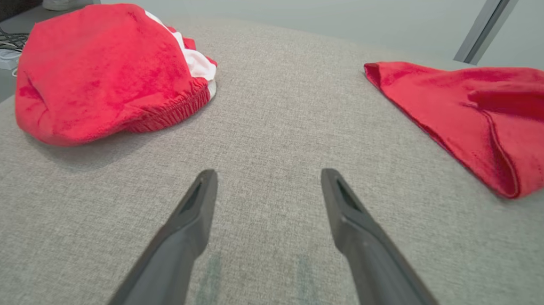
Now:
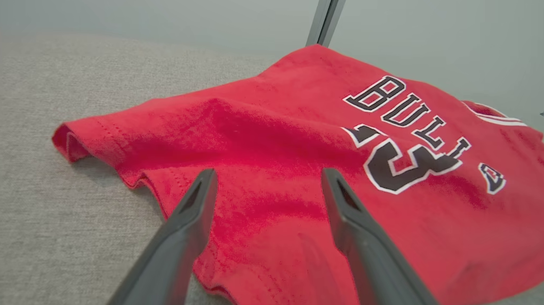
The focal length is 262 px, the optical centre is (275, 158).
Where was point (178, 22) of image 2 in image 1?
[338, 23]
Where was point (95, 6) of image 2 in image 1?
[275, 8]
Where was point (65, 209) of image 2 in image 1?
[328, 133]
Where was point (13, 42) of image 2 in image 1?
[249, 29]
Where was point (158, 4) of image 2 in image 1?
[325, 7]
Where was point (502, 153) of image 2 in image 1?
out of view
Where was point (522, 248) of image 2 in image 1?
out of view
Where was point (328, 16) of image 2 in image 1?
[489, 23]
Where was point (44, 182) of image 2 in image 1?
[310, 115]
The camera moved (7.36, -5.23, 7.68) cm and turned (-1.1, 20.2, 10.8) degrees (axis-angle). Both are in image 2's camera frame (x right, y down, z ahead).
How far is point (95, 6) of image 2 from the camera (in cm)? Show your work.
Match in image 1: (275, 8)
Lens distortion: too large to triangulate
Depth by eye ≈ 50.6 cm
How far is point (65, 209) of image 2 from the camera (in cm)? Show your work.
Match in image 1: (328, 133)
Lens distortion: too large to triangulate
Depth by eye ≈ 13.3 cm
